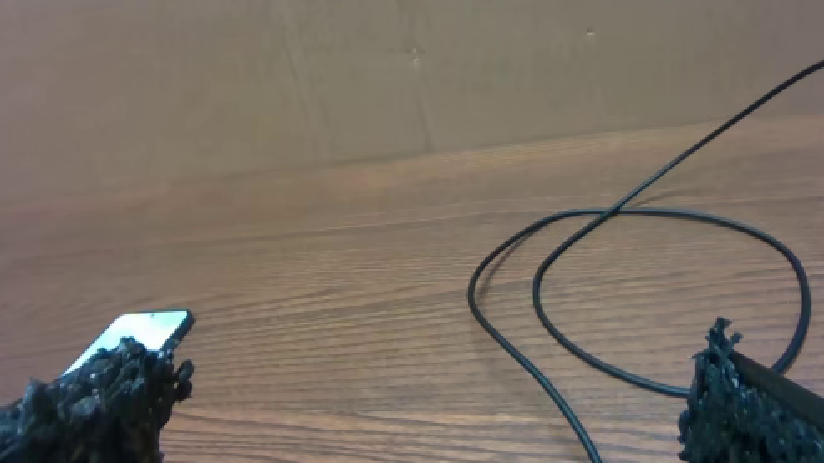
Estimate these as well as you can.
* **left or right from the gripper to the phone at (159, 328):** left
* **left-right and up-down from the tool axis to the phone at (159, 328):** 22.2 cm left and 22.2 cm down
